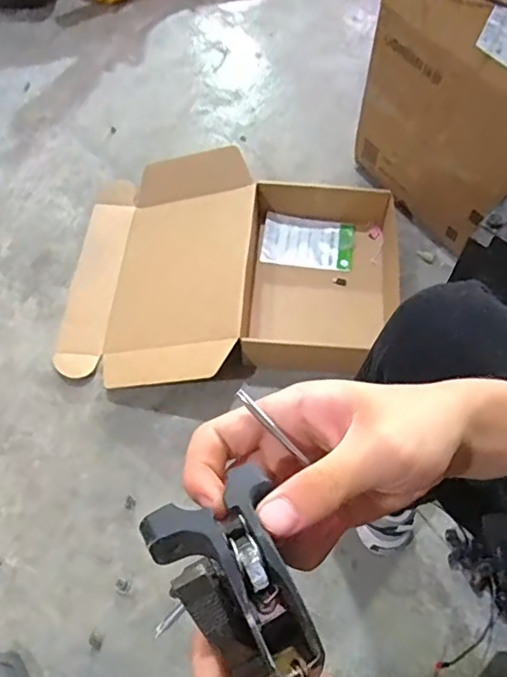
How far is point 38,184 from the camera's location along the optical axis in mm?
1266

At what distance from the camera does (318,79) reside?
4.956 ft

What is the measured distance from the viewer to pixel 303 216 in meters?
1.174

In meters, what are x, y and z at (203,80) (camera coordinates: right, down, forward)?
(-0.120, -0.632, 1.504)

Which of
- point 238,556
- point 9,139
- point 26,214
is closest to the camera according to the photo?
point 238,556

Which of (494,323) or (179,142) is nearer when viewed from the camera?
(494,323)

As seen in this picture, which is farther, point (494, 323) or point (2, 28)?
point (2, 28)

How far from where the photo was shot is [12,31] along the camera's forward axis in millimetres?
1545

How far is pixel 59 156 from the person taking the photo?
51.73 inches

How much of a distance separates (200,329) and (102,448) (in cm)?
29.5

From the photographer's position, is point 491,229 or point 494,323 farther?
point 491,229

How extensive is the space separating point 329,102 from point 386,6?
46.6 centimetres

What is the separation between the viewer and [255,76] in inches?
59.59

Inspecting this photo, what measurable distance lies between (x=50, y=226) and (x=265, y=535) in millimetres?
1125

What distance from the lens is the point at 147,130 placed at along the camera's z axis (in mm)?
1379

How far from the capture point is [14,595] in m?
0.785

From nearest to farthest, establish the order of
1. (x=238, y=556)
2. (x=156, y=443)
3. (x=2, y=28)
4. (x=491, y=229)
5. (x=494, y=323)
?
(x=238, y=556)
(x=494, y=323)
(x=491, y=229)
(x=156, y=443)
(x=2, y=28)

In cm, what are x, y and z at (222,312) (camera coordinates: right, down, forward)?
(-5.8, -4.2, 109.1)

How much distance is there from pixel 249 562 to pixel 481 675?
724mm

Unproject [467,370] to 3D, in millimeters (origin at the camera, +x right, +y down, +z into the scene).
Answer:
(156, 25, 388)

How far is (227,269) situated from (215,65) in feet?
2.218

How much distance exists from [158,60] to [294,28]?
15.11 inches

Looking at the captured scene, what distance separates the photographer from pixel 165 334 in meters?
1.046
